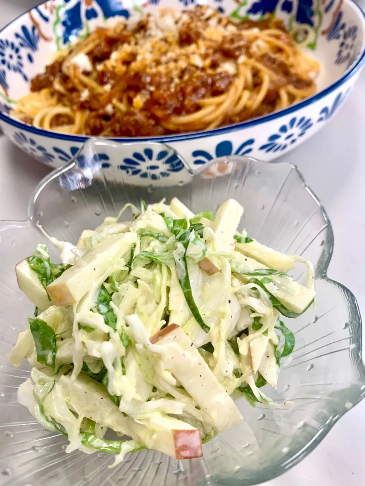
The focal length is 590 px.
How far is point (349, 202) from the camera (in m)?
0.296
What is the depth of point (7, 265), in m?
0.239
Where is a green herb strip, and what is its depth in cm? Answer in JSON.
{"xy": [187, 286], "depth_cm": 20.6}
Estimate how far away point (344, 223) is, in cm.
28.7
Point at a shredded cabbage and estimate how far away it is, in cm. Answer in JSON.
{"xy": [135, 322], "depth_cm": 19.1}
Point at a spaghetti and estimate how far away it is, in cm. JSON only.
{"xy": [169, 76], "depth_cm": 31.4}
